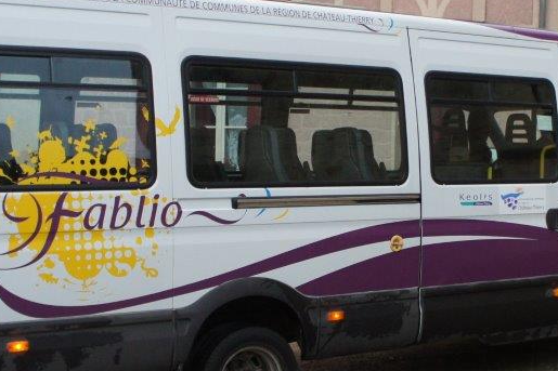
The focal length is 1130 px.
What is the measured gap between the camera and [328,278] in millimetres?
6692

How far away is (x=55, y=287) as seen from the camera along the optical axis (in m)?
5.83

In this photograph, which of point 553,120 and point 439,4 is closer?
point 553,120

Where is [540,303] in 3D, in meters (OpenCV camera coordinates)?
(1.81, 0.82, 7.68)

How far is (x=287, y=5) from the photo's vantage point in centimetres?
666

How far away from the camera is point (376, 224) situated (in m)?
6.91

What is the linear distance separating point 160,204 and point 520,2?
9634 mm

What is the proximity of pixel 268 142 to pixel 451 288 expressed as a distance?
65.2 inches

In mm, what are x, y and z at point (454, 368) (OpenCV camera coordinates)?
(1310, 1371, 8321)

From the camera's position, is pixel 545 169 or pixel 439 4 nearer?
pixel 545 169

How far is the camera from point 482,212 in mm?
7392

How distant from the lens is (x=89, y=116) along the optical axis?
595 centimetres

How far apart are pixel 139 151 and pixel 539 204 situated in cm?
302

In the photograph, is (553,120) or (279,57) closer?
(279,57)

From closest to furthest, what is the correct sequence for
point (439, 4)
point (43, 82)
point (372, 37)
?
point (43, 82) < point (372, 37) < point (439, 4)

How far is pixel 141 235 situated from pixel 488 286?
2.54 m

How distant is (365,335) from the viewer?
6.90 metres

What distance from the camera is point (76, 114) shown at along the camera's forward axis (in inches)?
233

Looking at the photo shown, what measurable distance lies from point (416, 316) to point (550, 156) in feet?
5.35

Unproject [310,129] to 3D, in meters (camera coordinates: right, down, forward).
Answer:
(0.19, -0.33, 6.66)

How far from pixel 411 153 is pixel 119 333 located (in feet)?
7.27

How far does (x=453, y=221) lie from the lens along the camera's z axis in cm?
724

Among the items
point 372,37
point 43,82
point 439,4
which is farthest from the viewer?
point 439,4
